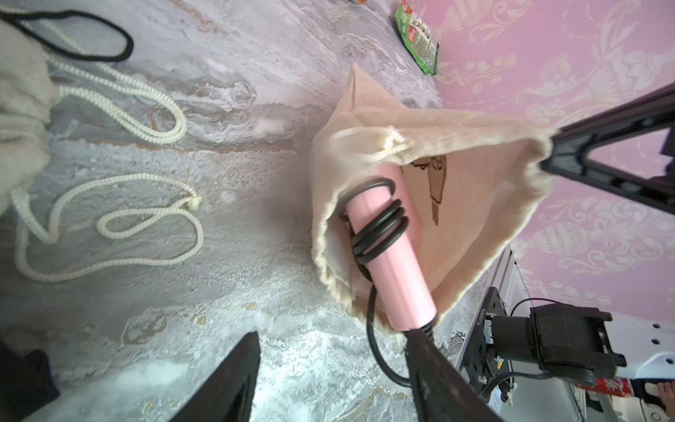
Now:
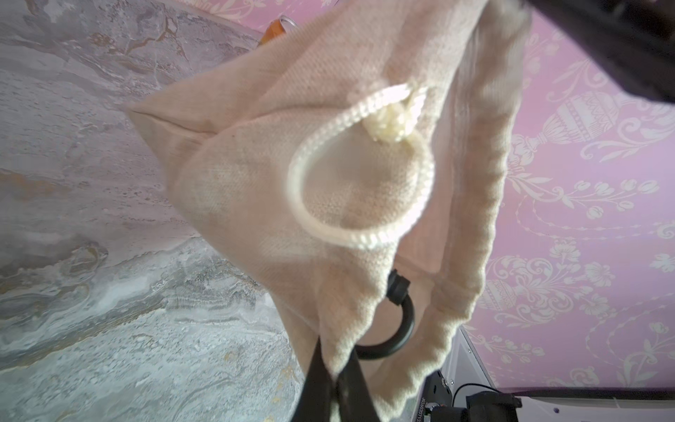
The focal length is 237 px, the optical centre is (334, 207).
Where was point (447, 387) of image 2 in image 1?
[503, 308]
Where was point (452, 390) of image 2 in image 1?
[509, 310]
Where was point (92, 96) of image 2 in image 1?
out of view
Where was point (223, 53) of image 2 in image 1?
out of view
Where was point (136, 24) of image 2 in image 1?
out of view
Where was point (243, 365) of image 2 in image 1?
hidden
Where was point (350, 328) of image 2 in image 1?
moved
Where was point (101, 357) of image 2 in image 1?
[260, 168]
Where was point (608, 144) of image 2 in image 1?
out of view
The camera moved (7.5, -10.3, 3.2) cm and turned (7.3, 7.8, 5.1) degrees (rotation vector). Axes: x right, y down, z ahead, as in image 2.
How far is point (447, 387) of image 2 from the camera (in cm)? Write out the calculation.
Same point in image 1: (503, 308)
Lens distortion: small, but non-square pixels can throw off triangulation
Depth by eye ≈ 46.5 cm
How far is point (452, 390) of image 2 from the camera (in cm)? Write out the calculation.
Same point in image 1: (509, 310)
Lens distortion: small, but non-square pixels can throw off triangulation
Depth by eye ≈ 48.4 cm
